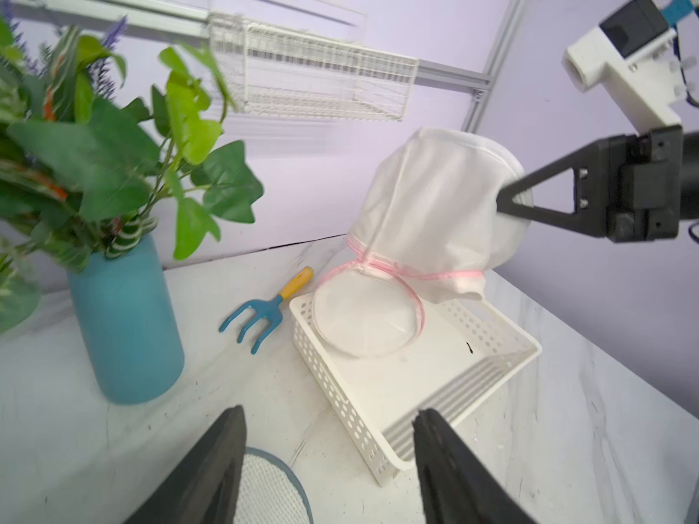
Camera distance of the spot at pixel 29,399 in meters? Leave out the unit. 0.34
More than 0.3 metres between the camera and the spot at pixel 674,209? Nope
Check which of the spot at pixel 575,288 and the spot at pixel 224,424 is farther from the camera. spot at pixel 575,288
Is it the spot at pixel 427,423 or the spot at pixel 150,344 that's farther from the camera? spot at pixel 150,344
Depth reading at the spot at pixel 183,381 in meters? Leave out the unit. 0.40
